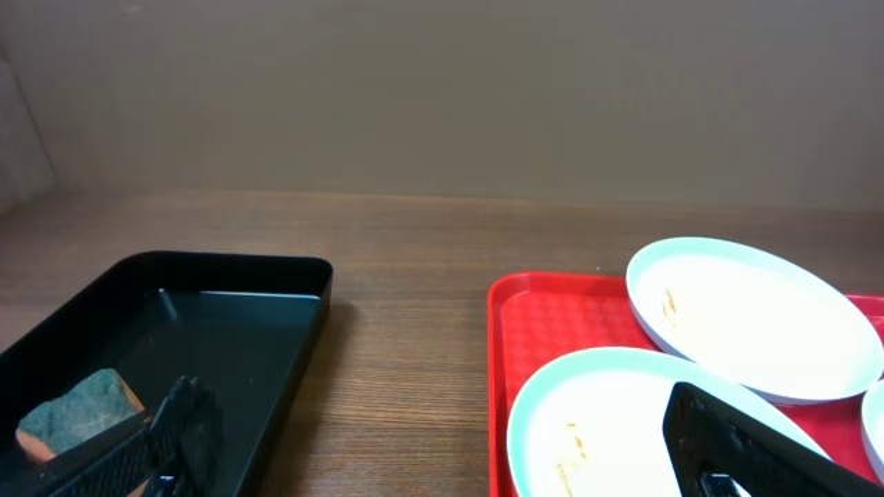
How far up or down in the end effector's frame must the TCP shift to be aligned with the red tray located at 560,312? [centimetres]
15.2 cm down
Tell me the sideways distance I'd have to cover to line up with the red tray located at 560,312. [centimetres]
10.4 cm right
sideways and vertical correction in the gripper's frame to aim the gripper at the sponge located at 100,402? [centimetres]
22.6 cm left; 14.7 cm down
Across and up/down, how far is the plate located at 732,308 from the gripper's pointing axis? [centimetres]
26.1 cm right; 15.1 cm down
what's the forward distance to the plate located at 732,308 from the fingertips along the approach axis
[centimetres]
about 26.6 cm
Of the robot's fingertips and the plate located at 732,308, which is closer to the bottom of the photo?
the robot's fingertips
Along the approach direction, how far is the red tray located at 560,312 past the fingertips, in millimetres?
about 262 mm
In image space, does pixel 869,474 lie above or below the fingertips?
below
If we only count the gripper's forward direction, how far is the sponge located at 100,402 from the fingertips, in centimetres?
about 14.7 cm
